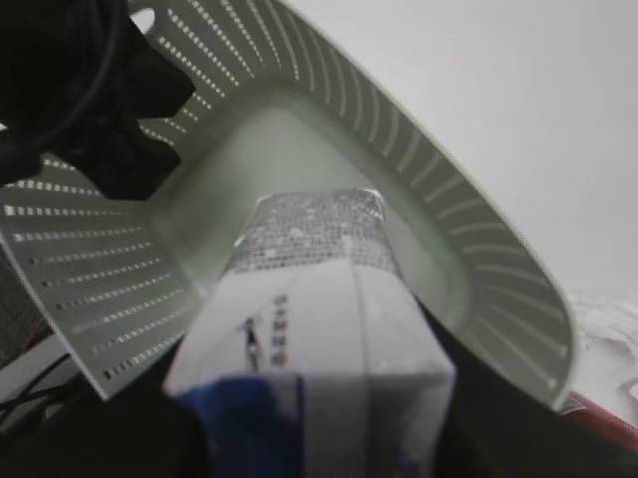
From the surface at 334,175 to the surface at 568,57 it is 18 cm.
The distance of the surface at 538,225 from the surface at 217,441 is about 31 cm.
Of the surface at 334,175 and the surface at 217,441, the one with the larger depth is the surface at 334,175.
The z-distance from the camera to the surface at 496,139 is 34 cm.
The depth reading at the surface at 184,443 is 6 cm.
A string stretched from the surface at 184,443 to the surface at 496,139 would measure 32 cm.
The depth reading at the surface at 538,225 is 33 cm.
